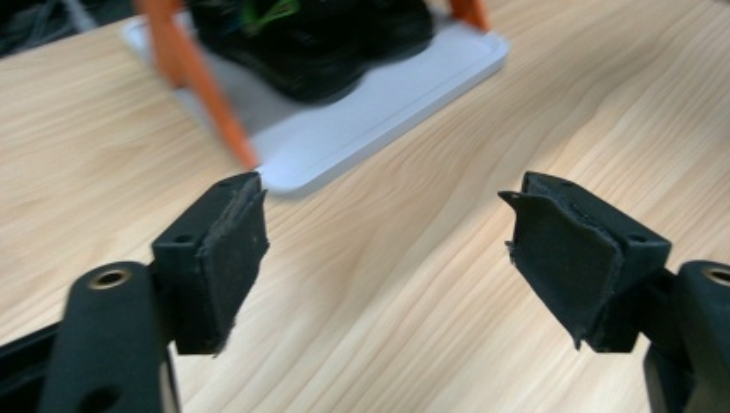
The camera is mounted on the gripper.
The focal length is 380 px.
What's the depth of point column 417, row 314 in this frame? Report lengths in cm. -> 19.4 cm
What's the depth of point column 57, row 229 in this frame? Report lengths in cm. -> 22.2 cm
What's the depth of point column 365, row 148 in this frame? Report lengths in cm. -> 25.3 cm
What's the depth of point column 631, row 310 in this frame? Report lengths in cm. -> 7.7 cm
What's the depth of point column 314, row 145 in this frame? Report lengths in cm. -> 25.1 cm
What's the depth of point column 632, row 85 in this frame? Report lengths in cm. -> 30.7 cm
